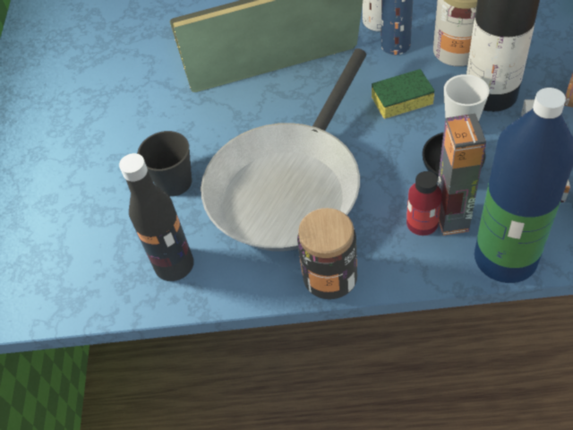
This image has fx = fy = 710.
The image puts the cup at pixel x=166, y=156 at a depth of 113cm.
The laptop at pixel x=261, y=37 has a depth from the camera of 117cm.
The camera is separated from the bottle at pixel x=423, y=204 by 98cm.
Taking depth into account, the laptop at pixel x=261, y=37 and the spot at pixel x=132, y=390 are 91cm apart.
